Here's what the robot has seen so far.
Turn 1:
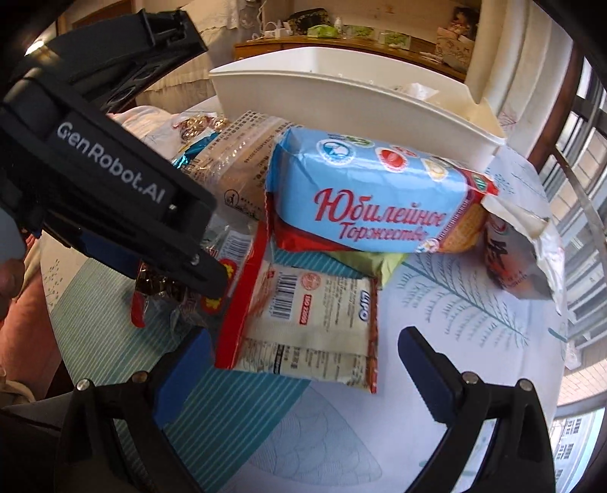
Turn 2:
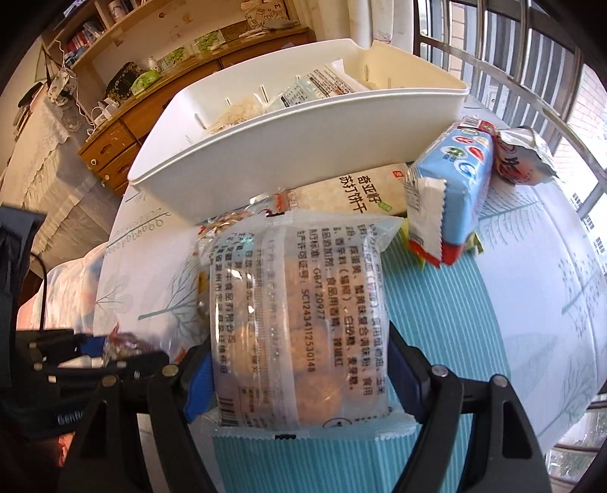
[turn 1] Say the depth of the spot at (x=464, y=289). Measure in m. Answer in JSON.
{"value_m": 0.143}
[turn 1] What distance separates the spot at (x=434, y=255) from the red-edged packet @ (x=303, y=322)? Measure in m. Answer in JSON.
{"value_m": 0.113}
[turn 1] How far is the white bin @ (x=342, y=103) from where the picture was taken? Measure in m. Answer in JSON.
{"value_m": 0.157}
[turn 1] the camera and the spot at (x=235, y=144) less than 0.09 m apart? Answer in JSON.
{"value": false}
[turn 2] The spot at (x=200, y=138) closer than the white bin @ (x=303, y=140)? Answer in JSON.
{"value": false}
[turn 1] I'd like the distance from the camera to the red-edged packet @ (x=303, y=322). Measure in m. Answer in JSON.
{"value_m": 0.118}
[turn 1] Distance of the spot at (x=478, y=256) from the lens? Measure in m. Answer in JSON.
{"value_m": 0.157}
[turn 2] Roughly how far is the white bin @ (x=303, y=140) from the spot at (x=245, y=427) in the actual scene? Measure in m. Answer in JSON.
{"value_m": 0.172}
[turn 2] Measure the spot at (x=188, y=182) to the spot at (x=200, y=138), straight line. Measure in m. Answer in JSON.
{"value_m": 0.220}
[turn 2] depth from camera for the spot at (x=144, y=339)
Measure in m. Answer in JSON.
{"value_m": 0.183}
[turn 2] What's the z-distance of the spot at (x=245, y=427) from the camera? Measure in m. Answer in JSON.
{"value_m": 0.076}
